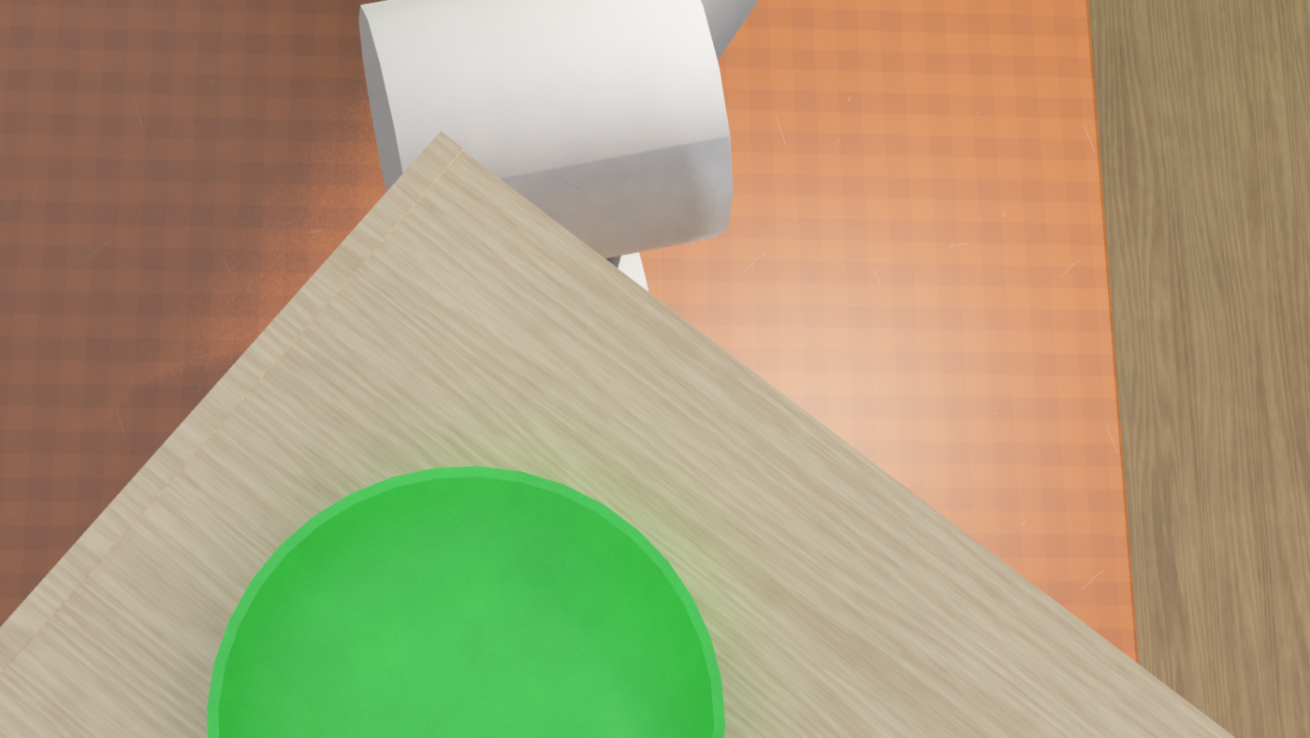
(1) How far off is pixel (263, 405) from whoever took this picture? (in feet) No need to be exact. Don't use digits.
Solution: Two feet
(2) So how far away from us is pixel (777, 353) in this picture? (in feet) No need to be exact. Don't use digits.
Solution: Four feet
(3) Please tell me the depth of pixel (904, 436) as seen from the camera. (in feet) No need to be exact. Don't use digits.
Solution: Four feet
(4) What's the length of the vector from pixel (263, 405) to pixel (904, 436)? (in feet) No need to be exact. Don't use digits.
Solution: Two feet
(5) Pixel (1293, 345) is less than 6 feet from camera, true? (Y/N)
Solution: N
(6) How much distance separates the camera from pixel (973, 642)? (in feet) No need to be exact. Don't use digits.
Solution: Two feet
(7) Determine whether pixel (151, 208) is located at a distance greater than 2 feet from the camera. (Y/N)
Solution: Y
